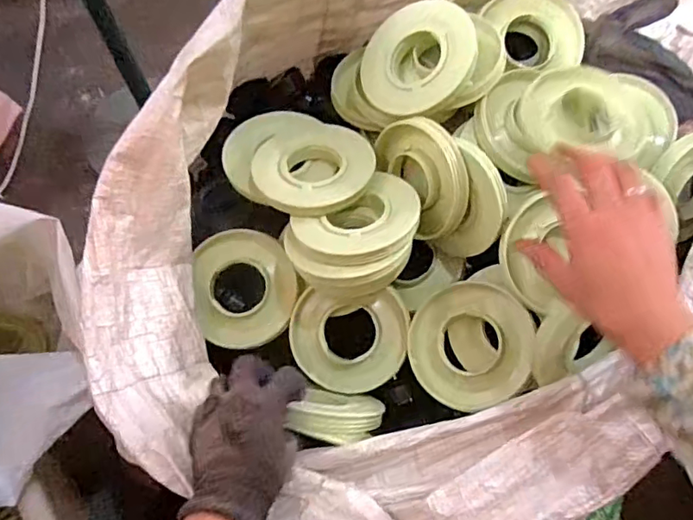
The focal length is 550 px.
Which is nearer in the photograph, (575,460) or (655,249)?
(655,249)

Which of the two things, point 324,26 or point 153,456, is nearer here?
point 153,456

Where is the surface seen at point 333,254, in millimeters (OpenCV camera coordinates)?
(-12, -5, 531)

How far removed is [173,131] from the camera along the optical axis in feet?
1.650

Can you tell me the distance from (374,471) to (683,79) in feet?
1.701

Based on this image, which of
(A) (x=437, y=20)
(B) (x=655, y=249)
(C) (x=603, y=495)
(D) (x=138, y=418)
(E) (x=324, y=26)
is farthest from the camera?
(E) (x=324, y=26)

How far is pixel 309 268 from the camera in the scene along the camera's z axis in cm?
54.2

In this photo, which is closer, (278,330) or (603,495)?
(603,495)

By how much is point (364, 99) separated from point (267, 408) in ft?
1.178

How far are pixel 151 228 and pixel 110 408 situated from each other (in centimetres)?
17.1

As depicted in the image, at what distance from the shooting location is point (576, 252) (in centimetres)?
37.9

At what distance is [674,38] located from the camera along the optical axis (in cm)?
62.2

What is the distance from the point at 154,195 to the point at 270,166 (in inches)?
4.92

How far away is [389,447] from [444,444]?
0.168ft

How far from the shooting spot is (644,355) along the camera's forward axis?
0.354 metres

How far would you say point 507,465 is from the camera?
460mm

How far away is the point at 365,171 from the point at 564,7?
30.4 centimetres

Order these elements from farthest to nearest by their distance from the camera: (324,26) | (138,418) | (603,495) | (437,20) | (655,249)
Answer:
(324,26), (437,20), (138,418), (603,495), (655,249)

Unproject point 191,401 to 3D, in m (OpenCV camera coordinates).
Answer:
(-0.150, 0.137, 0.541)

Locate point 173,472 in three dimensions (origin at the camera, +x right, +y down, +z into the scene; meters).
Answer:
(-0.144, 0.177, 0.466)

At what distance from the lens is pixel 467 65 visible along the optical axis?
566 millimetres

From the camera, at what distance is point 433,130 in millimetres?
545

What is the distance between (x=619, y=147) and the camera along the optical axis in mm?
569
